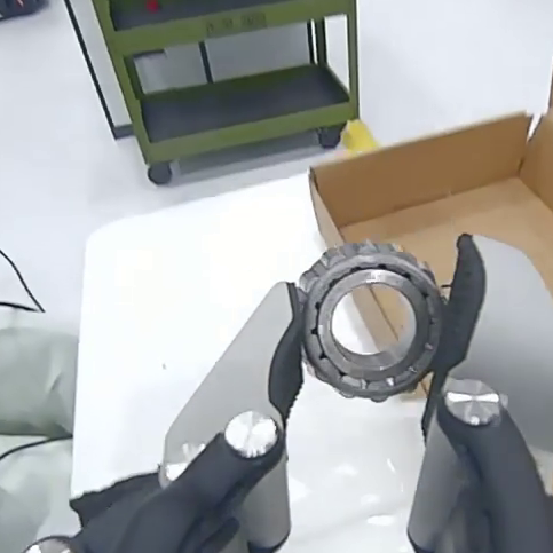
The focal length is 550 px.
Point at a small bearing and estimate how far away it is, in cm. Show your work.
Position in the image: (389, 371)
Edge pixels: (366, 241), (380, 400)
Span in the image = √((380 - 366)² + (400 - 241)²) = 160 px
Real span ≈ 3.6 cm
Depth = focal length · real span / span in the image = 550 · 3.6 / 160 = 12.4 cm
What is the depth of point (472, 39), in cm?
207.6
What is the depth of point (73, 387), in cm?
62.5
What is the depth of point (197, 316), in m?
0.449
